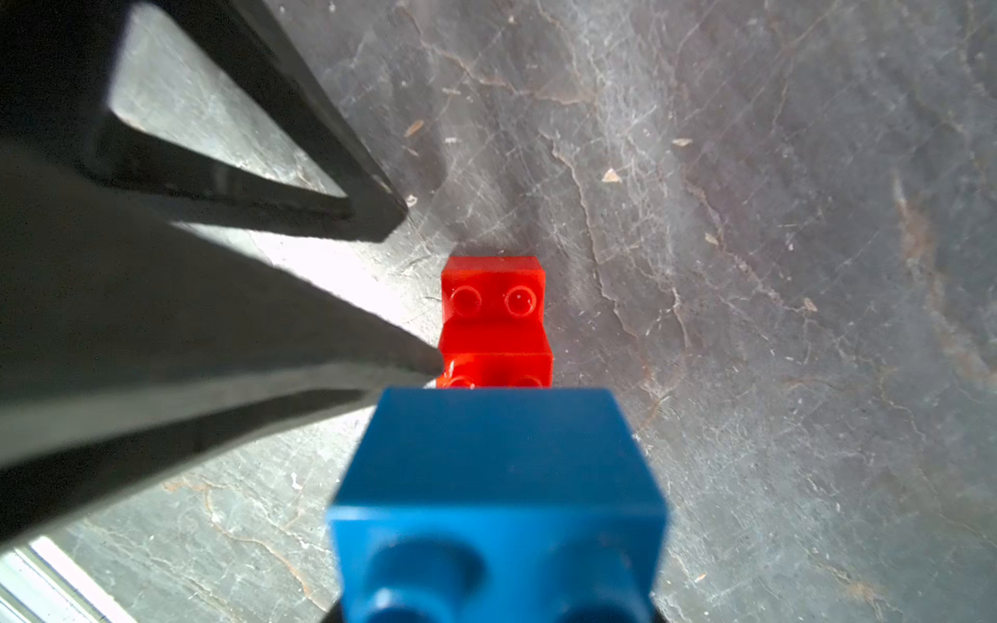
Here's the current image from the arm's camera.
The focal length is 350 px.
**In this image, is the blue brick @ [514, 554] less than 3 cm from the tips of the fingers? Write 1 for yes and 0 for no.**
0

